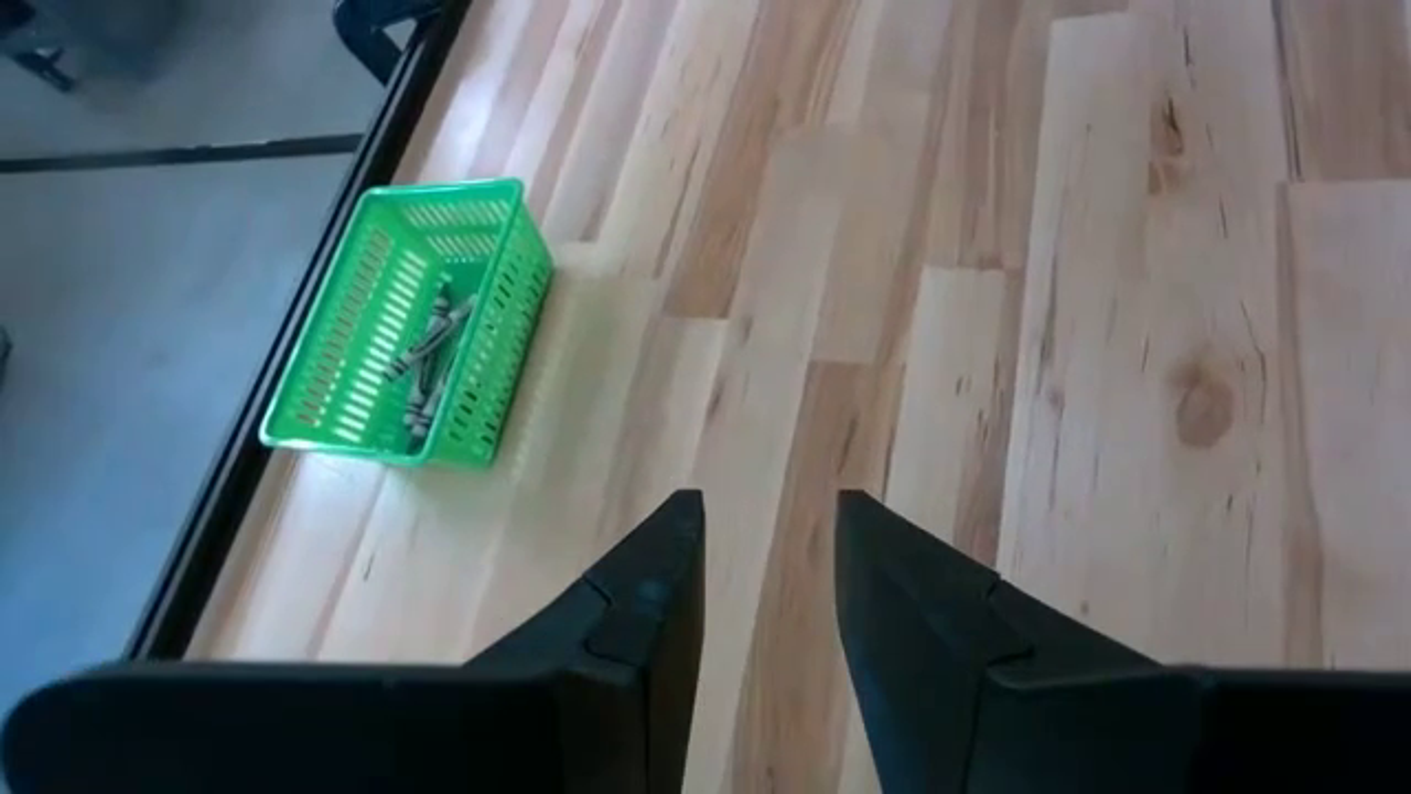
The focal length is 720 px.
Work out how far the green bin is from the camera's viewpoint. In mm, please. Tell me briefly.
Estimated at 411 mm.

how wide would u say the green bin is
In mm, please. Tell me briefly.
116 mm or so.

